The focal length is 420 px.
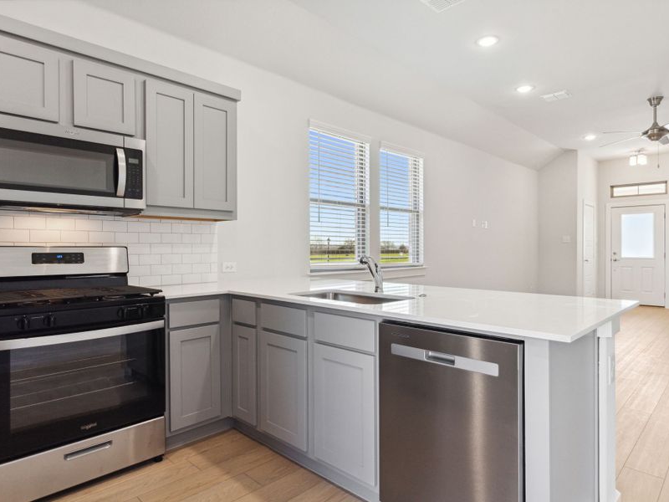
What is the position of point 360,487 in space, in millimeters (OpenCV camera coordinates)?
(129, 1141, 2036)

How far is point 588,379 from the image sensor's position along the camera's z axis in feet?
5.58

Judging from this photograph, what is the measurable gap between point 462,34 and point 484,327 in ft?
9.71

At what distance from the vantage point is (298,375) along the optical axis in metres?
2.28

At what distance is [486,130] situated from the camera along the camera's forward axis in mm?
6084

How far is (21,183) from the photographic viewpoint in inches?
86.7

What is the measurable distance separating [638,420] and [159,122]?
12.4ft

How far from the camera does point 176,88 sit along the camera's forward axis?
9.19 ft

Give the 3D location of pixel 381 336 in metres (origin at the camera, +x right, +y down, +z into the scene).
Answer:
(0.21, 0.38, 1.85)

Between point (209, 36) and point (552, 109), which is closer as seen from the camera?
point (209, 36)

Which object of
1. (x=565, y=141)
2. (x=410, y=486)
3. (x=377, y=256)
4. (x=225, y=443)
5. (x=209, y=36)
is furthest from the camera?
(x=565, y=141)

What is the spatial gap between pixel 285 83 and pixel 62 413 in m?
3.11

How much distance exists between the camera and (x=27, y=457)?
197 centimetres

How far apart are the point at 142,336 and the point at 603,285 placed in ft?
31.0

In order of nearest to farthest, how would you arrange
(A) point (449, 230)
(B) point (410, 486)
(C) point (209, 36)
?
1. (B) point (410, 486)
2. (C) point (209, 36)
3. (A) point (449, 230)

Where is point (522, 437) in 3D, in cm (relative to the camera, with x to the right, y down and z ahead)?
(64, 63, 142)

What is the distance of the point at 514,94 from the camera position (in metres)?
4.91

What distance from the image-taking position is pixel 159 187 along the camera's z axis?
9.00ft

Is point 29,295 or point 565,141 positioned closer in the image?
point 29,295

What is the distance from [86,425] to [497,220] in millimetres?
6542

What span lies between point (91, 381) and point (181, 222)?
139cm

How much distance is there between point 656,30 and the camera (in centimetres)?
342

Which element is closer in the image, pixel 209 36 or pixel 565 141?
pixel 209 36
